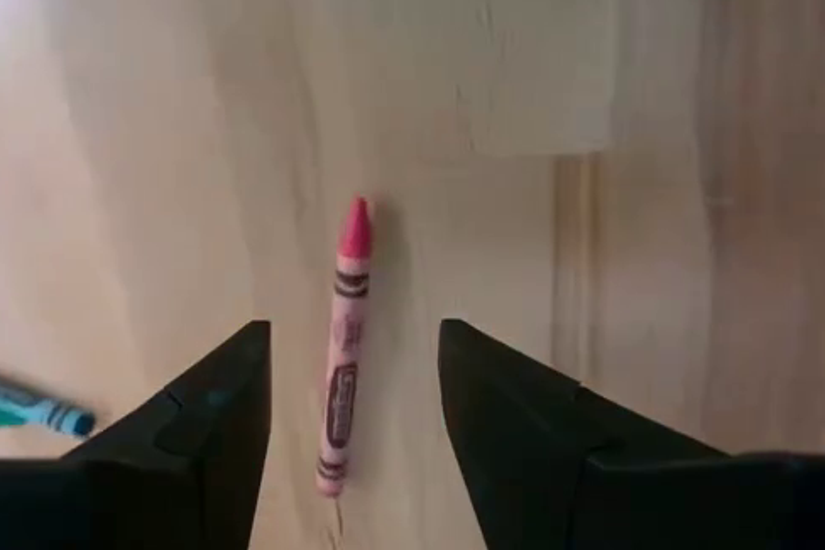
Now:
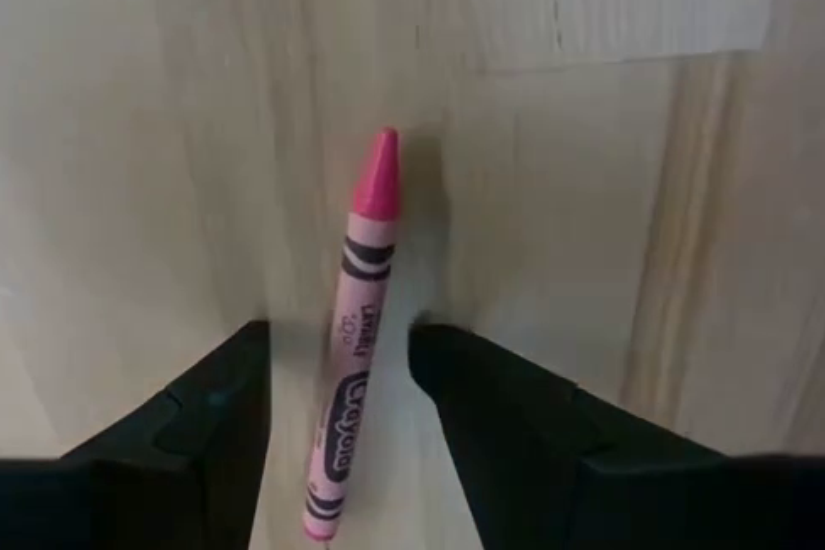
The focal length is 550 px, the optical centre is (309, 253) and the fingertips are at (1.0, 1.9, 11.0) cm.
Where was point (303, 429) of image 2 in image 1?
[314, 398]
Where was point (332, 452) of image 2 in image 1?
[331, 425]
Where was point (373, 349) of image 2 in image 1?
[357, 346]
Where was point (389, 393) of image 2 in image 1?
[378, 377]
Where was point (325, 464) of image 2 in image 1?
[327, 434]
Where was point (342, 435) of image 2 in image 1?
[338, 412]
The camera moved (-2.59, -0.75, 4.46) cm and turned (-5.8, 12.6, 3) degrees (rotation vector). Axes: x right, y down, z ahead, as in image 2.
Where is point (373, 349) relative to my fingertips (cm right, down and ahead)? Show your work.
In image 1: (357, 346)
Lens distortion: small
Without the rotation = (357, 346) rotated by (5.8, -12.6, -3) degrees = (239, 290)
Disparity in x = 239 - 373 = -134 px
Pixels from centre = 239 - 309 = -70 px
Depth = (focal length * move right - pixels from centre * move ahead) / disparity = (550 * (-2.59) - (-70) * 4.46) / (-134) = (-1424.5 - (-312.2)) / (-134) = -1112.3 / (-134) = 8.3 cm
Right of the camera = (x - centre x) * depth / focal length = (373 - 309) * 8.3 / 550 = 1.0 cm
Down from the camera = (y - centre y) * depth / focal length = (349 - 253) * 8.3 / 550 = 1.4 cm
From the fingertips = (right, down, depth) - fingertips = (1.0, 1.4, 8.3) - (1.0, 1.9, 11.0) = (0.0, -0.5, -2.7) cm
Between the fingers? maybe
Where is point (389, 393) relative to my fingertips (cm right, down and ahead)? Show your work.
In image 1: (378, 377)
Lens distortion: small
Without the rotation = (378, 377) rotated by (5.8, -12.6, -3) degrees = (261, 318)
Disparity in x = 261 - 389 = -128 px
Pixels from centre = 261 - 309 = -48 px
Depth = (focal length * move right - pixels from centre * move ahead) / disparity = (550 * (-2.59) - (-48) * 4.46) / (-128) = (-1424.5 - (-214.08)) / (-128) = -1210.42 / (-128) = 9.5 cm
Right of the camera = (x - centre x) * depth / focal length = (389 - 309) * 9.5 / 550 = 1.4 cm
Down from the camera = (y - centre y) * depth / focal length = (393 - 253) * 9.5 / 550 = 2.4 cm
From the fingertips = (right, down, depth) - fingertips = (1.4, 2.4, 9.5) - (1.0, 1.9, 11.0) = (0.4, 0.5, -1.5) cm
Between the fingers? yes
